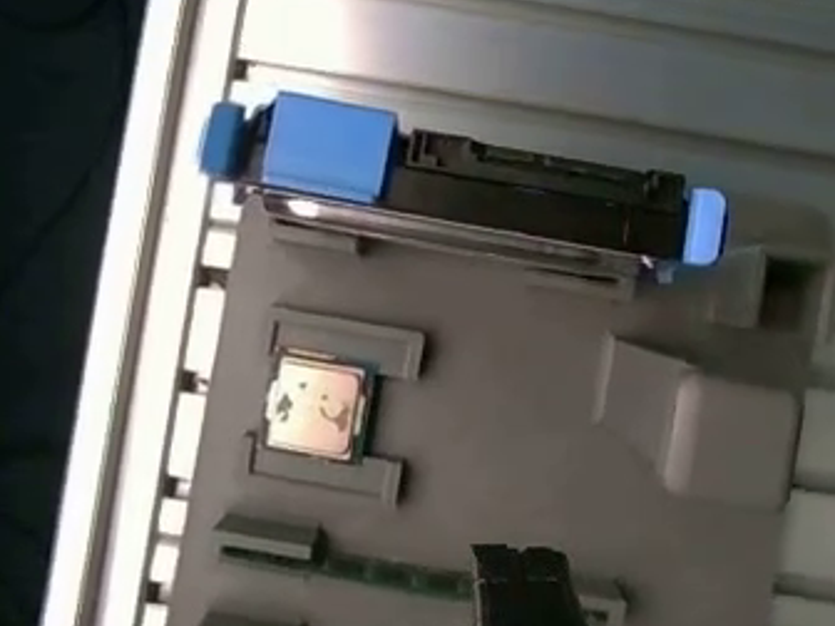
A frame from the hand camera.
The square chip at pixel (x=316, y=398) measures 3 cm across.
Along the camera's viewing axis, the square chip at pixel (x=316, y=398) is 35 cm out.
